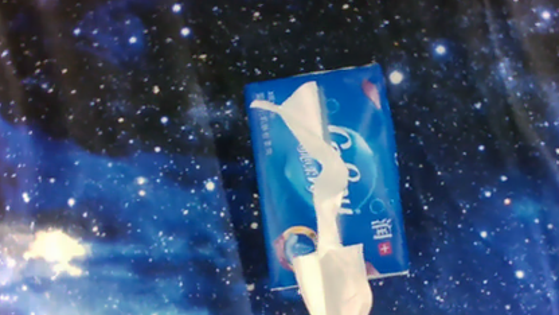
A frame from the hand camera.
Q: quick check: point (42,183) or the small blue rectangular tissue pack at (364,162) closer to cam?
A: The small blue rectangular tissue pack at (364,162)
Q: In this image, is point (337,22) over 30 cm away from the camera?
A: Yep
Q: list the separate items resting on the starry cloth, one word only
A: tissues
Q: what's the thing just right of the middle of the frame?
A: a blue pack of tissues
Q: point (550,290) further than 100 cm from cam
A: Nope
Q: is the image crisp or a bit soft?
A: a bit soft and blurry
Q: What's the distance from my viewpoint to point (372,128)?
A: Approximately 38.7 cm
